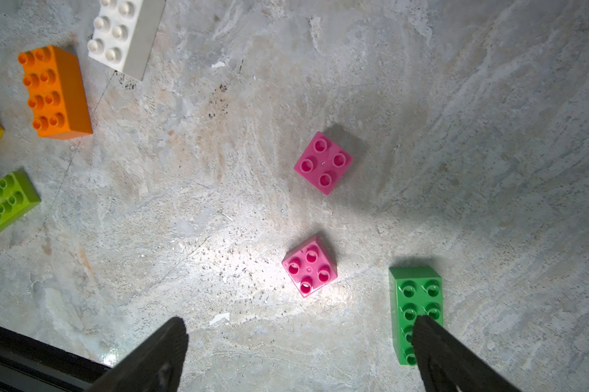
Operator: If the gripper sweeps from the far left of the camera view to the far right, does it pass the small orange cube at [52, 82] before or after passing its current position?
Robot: before
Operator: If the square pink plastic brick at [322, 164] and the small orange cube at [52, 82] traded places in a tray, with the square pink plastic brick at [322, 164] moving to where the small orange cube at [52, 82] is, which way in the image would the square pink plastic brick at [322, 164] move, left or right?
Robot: left
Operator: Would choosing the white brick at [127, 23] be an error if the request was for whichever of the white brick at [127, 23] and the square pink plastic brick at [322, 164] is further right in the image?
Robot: yes
